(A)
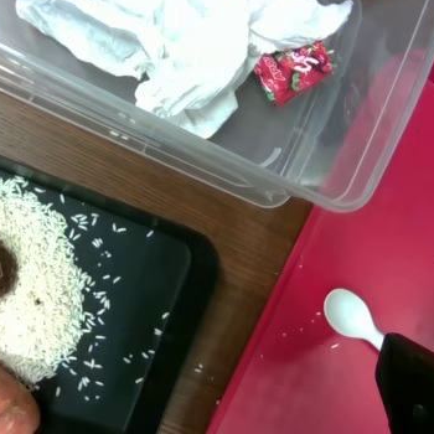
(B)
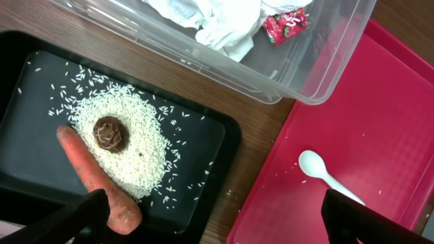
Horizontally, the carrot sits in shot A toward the left.
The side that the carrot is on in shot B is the left.
